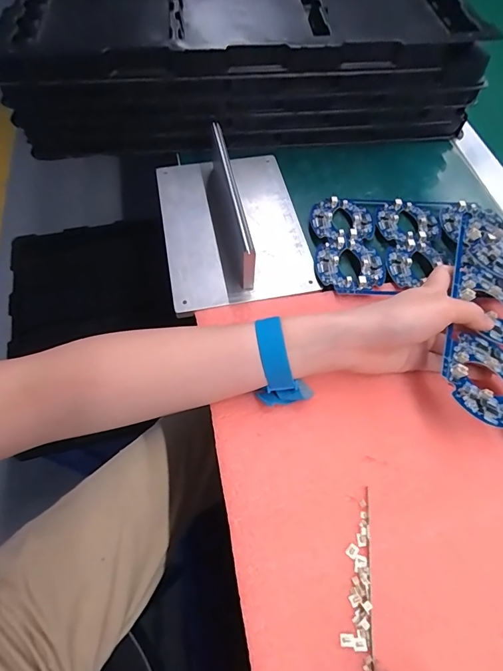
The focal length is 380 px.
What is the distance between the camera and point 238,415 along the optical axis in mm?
295

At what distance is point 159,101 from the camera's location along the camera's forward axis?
41.2 centimetres

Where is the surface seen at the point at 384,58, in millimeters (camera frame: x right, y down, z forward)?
(144, -300, 409)

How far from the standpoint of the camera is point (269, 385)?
28.4cm

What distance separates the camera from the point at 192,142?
1.516 ft

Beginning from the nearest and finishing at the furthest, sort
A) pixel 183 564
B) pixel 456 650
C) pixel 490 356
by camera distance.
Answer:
1. pixel 456 650
2. pixel 490 356
3. pixel 183 564

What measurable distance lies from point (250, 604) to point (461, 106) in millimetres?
551

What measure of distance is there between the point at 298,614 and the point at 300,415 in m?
0.126

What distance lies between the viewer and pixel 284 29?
1.574ft

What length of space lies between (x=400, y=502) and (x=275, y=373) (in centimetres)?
12.7

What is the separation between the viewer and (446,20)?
46.0 centimetres

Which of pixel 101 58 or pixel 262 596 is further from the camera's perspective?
pixel 101 58

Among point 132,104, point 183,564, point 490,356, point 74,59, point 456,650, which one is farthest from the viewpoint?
point 183,564

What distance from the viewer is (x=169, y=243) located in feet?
1.269

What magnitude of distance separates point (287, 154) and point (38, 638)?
0.594 meters

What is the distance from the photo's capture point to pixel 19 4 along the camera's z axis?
42.5 cm

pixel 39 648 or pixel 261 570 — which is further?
pixel 39 648

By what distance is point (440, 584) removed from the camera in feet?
0.803

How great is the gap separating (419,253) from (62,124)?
410mm

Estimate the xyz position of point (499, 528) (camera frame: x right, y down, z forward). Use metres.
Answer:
(0.171, 0.133, 0.261)

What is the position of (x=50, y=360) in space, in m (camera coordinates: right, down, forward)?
(-0.140, 0.017, 0.263)

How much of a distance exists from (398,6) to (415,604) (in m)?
0.654
